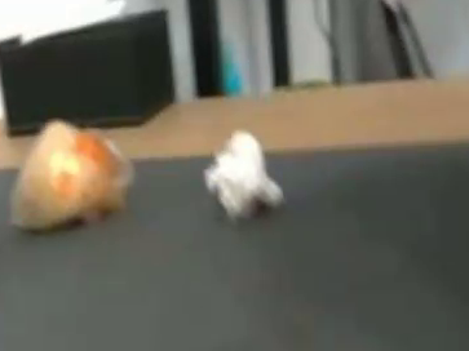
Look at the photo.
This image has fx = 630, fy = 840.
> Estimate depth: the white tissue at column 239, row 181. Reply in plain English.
I'd say 0.452 meters.
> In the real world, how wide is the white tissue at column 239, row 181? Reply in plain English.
Around 0.042 meters across.
